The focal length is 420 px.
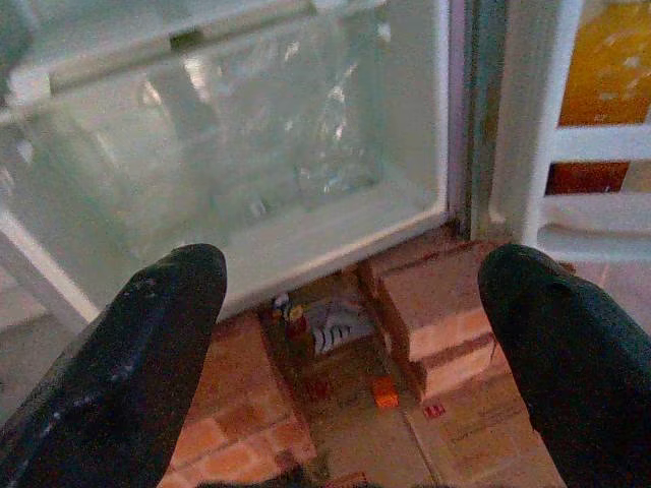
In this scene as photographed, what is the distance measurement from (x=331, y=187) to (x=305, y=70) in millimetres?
150

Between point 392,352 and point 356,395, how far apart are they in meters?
0.08

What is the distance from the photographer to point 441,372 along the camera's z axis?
496mm

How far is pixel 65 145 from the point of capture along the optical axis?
40.5 cm

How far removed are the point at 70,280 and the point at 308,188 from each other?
0.27 metres

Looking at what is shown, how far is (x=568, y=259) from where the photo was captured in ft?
1.16

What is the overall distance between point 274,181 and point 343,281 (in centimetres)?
31.4

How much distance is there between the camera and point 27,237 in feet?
1.10

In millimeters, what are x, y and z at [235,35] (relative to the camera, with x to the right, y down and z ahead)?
(-85, -192, 379)

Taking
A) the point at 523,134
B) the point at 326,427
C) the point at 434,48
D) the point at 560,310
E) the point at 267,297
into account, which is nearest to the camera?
the point at 560,310

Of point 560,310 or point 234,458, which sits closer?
point 560,310

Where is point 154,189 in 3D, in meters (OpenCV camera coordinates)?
(-0.193, -0.061, 0.461)

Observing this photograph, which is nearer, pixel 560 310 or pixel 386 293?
pixel 560 310

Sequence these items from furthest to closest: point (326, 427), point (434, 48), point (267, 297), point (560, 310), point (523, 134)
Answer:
1. point (326, 427)
2. point (267, 297)
3. point (434, 48)
4. point (523, 134)
5. point (560, 310)

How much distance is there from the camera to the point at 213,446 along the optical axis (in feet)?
1.47

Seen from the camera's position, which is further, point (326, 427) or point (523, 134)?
point (326, 427)

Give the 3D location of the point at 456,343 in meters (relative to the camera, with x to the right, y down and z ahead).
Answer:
(0.150, 0.115, 0.486)

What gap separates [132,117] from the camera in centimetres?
40.7

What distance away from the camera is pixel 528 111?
0.964 feet

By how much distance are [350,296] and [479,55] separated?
18.73 inches

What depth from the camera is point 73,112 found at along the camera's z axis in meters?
0.38

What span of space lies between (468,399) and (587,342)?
1.849 ft

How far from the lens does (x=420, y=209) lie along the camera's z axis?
1.654ft
